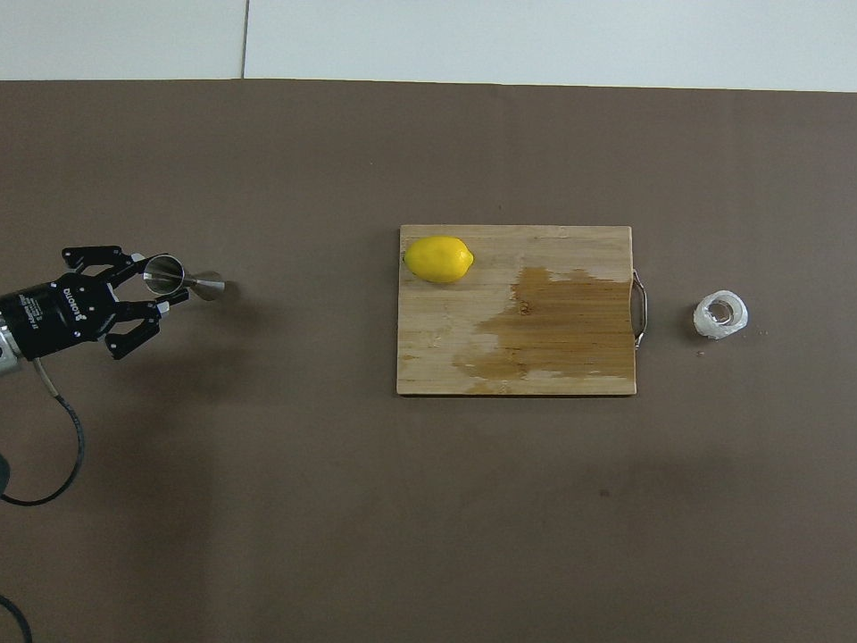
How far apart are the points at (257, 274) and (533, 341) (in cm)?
41.1
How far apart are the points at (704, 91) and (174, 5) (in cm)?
82.7
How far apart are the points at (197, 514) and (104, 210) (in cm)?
46.2
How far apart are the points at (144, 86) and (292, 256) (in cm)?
35.8
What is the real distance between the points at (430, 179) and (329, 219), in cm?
16.0
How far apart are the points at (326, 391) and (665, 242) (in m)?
0.534
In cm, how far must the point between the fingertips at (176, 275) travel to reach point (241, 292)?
12.7
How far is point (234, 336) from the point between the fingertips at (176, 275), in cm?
13.8
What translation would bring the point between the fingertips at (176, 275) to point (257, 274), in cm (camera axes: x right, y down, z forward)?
4.9, -1.1, 13.1
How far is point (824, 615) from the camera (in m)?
0.832
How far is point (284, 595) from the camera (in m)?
0.825
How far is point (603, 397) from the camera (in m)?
0.863
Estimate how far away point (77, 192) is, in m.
0.896
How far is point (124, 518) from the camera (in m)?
0.825
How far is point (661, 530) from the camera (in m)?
0.848
